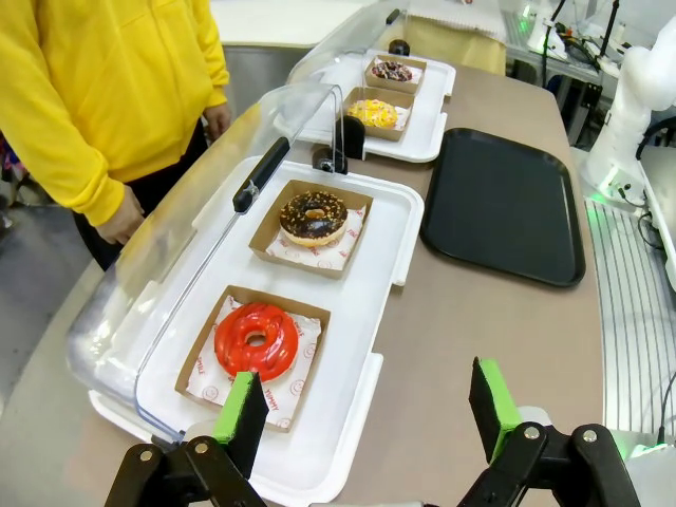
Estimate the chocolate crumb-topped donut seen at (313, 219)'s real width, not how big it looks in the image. To grasp the chocolate crumb-topped donut seen at (313, 219), the gripper must open about 89 millimeters.
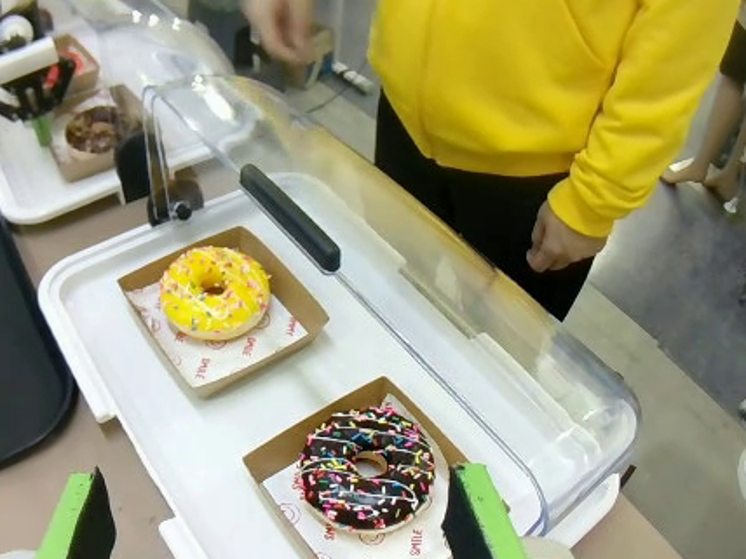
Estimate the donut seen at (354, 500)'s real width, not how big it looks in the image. To grasp the donut seen at (354, 500), the gripper must open about 92 millimeters.
